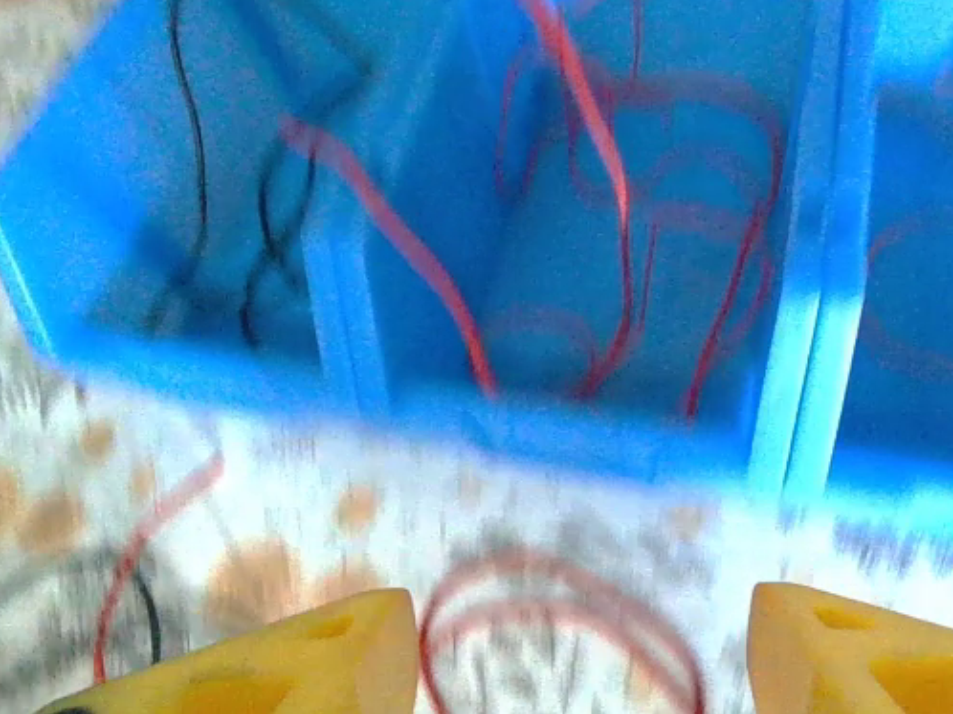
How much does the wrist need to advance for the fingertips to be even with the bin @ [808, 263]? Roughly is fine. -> 133 mm ahead.
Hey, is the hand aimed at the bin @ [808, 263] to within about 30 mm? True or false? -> false
